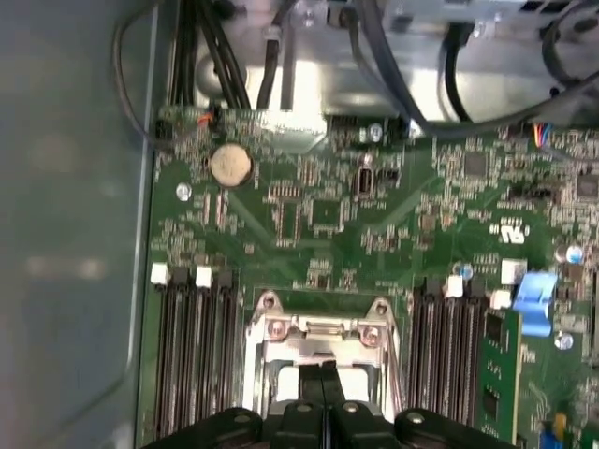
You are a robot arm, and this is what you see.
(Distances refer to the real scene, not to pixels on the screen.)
Operator: Give me the direct distance from the point at column 401, row 101 to the point at column 378, row 325. A rough figure will do.
Robot: 4 in.
Operator: Say the depth of the point at column 121, row 250. A rough figure will do.
Robot: 6 in.
Operator: Estimate depth: the point at column 80, row 231. A rough figure will do.
Robot: 5 in.
Operator: Between the blue connector at column 533, row 304 and the point at column 93, row 127, which is nearer the lens?
Robot: The point at column 93, row 127.
Operator: What's the camera depth reading for the point at column 154, row 425? A rough figure will do.
Robot: 7 in.
